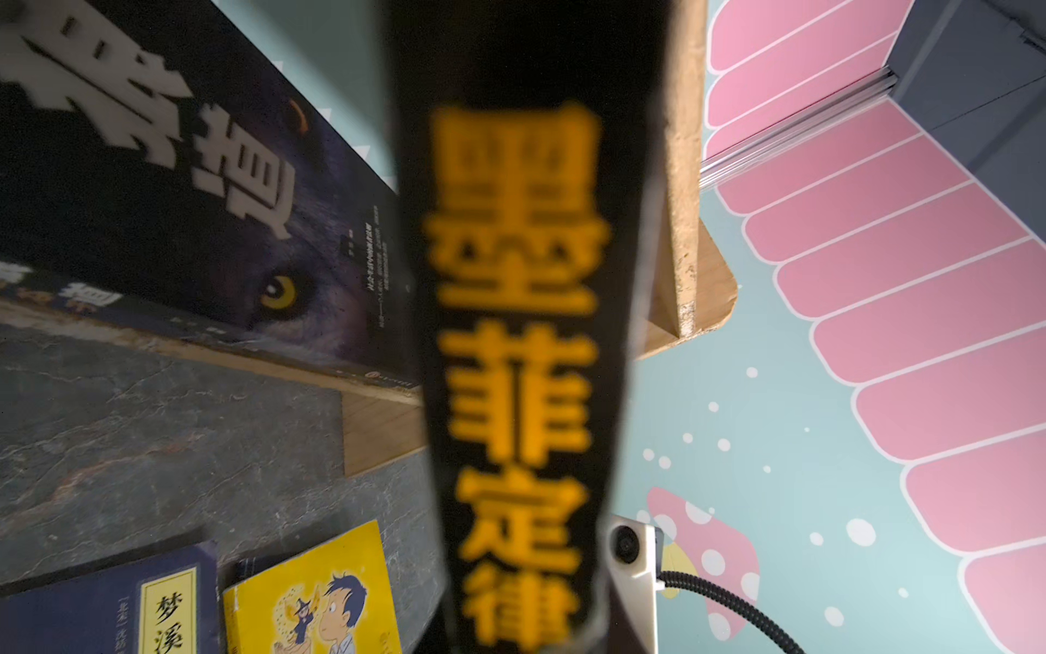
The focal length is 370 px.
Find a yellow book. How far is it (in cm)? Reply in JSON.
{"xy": [314, 605], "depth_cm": 33.0}
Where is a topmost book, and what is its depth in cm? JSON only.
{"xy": [198, 216], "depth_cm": 14.0}
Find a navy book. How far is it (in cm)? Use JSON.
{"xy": [143, 607], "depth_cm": 24.7}
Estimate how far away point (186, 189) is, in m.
0.139
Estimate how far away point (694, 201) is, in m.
0.170
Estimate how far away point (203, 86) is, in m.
0.158
